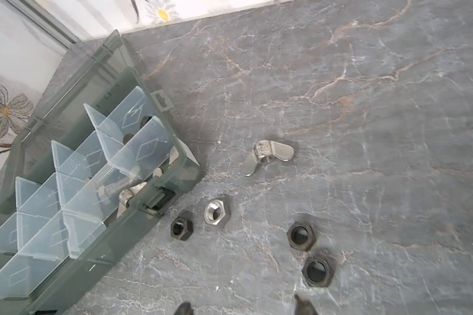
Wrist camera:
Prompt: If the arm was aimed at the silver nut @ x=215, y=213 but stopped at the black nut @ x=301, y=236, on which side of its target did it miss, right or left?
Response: Right

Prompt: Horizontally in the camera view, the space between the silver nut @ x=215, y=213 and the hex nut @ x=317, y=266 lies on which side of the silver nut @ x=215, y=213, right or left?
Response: Right

